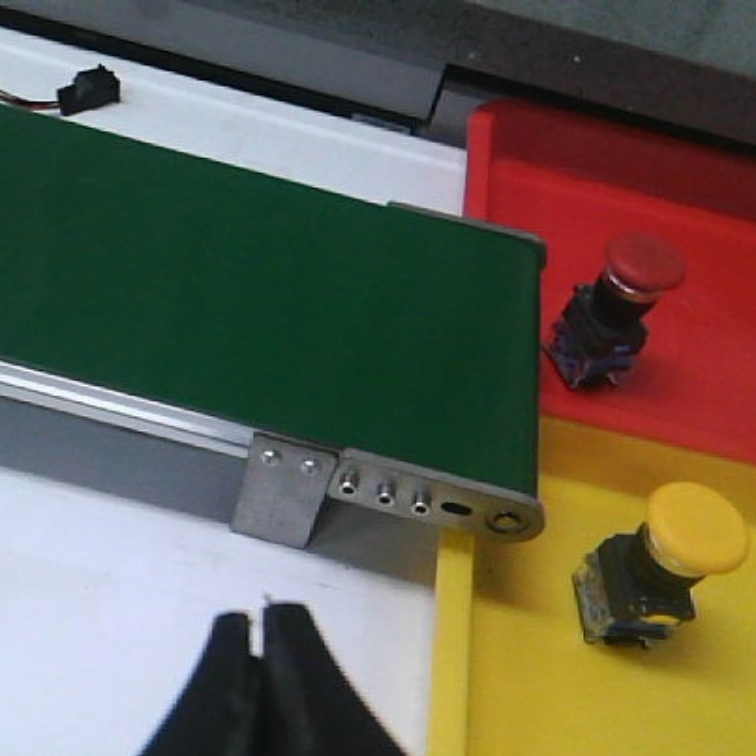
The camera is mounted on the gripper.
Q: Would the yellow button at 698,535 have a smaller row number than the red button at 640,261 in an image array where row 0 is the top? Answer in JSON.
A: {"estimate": "no"}
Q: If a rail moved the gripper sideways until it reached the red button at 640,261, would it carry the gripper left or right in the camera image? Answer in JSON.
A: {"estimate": "right"}
